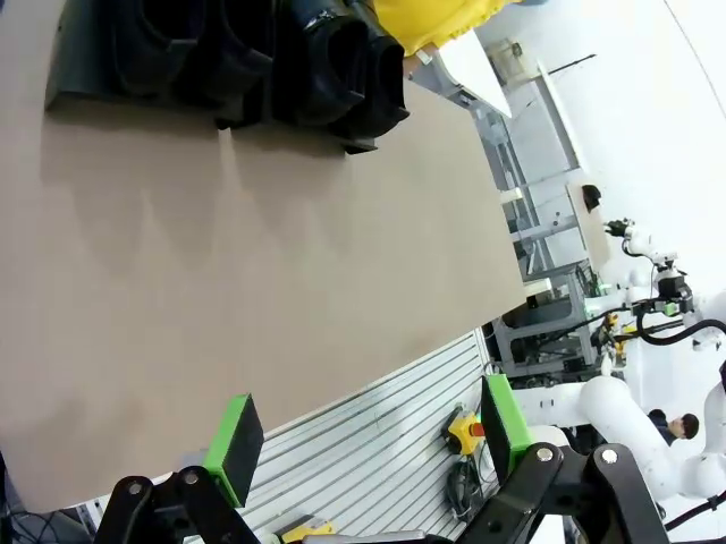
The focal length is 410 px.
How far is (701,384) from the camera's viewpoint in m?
2.651

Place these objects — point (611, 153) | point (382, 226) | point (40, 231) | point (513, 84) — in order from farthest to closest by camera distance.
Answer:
point (513, 84), point (611, 153), point (382, 226), point (40, 231)

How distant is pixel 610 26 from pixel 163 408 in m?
4.526

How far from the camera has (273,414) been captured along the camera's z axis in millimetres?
443

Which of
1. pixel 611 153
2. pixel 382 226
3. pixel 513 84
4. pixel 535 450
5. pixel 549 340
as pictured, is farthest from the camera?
pixel 513 84

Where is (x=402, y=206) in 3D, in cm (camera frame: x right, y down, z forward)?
(6.4, -13.3, 74.2)

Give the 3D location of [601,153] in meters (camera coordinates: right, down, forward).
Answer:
(2.191, -1.177, 3.291)

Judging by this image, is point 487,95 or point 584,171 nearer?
point 487,95

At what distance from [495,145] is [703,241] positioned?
7.712 ft

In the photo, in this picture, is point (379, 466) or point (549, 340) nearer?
point (379, 466)

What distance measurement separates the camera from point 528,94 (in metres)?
3.779

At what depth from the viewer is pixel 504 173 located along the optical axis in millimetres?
4097

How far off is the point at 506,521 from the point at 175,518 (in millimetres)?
84

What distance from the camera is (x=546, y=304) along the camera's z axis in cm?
291.3

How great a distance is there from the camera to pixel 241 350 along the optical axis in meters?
0.433

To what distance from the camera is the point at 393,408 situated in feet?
2.631

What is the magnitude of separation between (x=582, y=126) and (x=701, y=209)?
1.382 metres

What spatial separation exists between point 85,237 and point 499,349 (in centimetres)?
283.8

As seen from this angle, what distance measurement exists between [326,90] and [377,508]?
707mm

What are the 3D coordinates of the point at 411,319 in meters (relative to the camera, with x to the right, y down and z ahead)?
(0.074, 0.066, 0.682)

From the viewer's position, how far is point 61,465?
25.9 cm

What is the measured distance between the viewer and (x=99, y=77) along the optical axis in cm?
29.2

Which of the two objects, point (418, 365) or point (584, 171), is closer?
point (418, 365)
